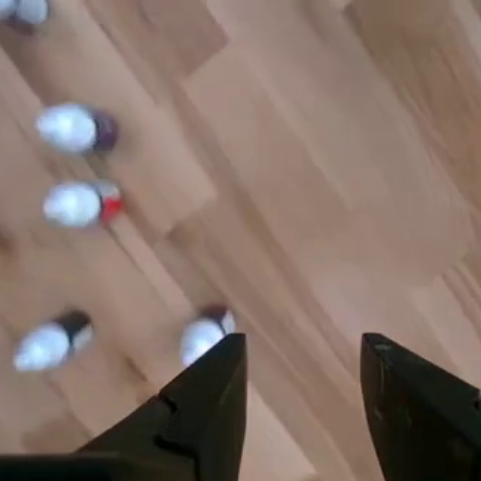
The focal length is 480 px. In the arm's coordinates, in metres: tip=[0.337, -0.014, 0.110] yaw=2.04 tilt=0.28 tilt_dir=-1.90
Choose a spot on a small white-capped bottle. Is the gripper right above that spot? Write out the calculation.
Small white-capped bottle: at (78, 128)
Where the gripper would land: (331, 268)
Error right in the image ≈ -0.099 m
Error up in the image ≈ 0.060 m
Image right, in the arm's axes = (cos(yaw), sin(yaw)) = (cos(2.04), sin(2.04)) = (-0.452, 0.892)
Image up, in the arm's axes = (-sin(yaw), cos(yaw)) = (-0.892, -0.452)
Move = error right × image right + error up × image up = -0.099 × (-0.452, 0.892) + 0.060 × (-0.892, -0.452) = (-0.009, -0.115) m
Target = tip + move = (0.337, -0.014) + (-0.009, -0.115) = (0.328, -0.129) m
Length of the move = √((-0.009)² + (-0.115)²) = 0.115 m
Lined up (within 0.02 m)? 0.115 ≥ 0.02, so no
